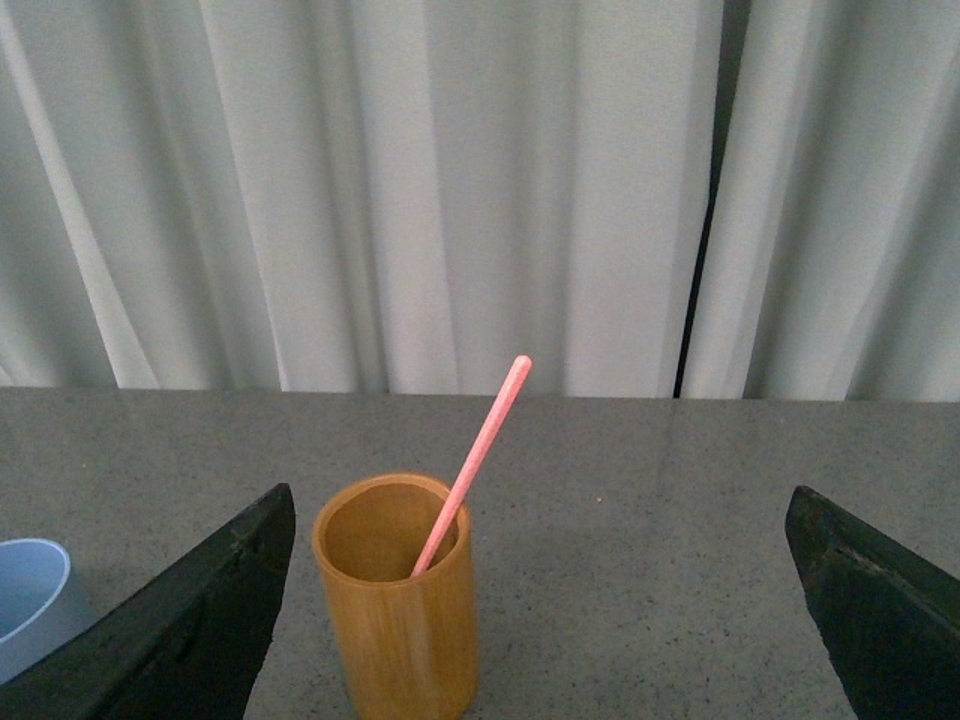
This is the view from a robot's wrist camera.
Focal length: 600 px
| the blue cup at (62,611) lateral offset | left by 0.229 meters |
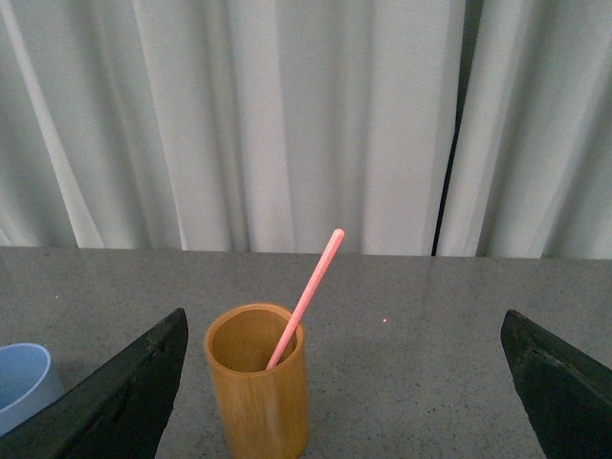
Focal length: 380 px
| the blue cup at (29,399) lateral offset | left by 0.228 meters |
